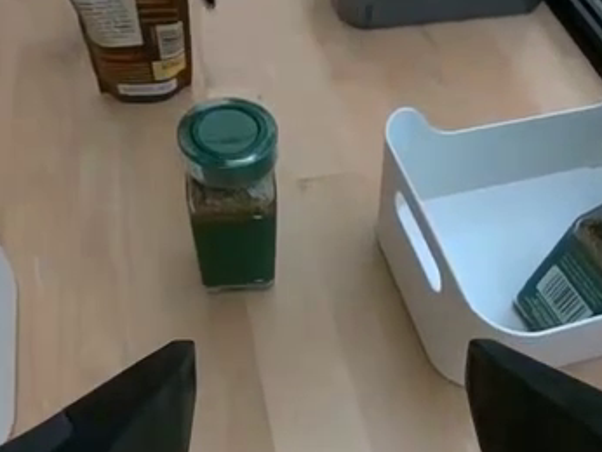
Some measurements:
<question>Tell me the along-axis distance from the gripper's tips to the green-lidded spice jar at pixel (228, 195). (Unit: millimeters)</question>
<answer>Approx. 155 millimeters.</answer>
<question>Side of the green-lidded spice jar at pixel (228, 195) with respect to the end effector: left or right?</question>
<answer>Left for the green-lidded spice jar at pixel (228, 195).</answer>
